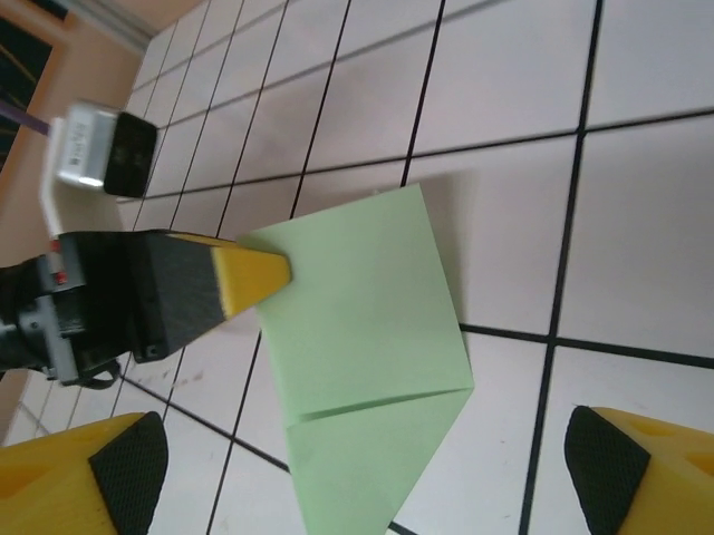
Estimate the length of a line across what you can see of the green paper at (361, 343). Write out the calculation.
Actual span ≈ 15.0 cm
Opposite edges: (328, 209), (401, 503)
Span in the image = √((401 - 328)² + (503 - 209)²) = 303 px
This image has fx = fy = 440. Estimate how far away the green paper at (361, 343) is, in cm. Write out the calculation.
Distance from the camera = focal length × actual span / span in the image = 440 × 15.0 / 303 = 21.8 cm
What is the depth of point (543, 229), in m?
0.20
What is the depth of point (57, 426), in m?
0.51
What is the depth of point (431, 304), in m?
0.22
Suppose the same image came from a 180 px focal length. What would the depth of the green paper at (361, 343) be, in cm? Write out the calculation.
Distance from the camera = focal length × actual span / span in the image = 180 × 15.0 / 303 = 8.9 cm
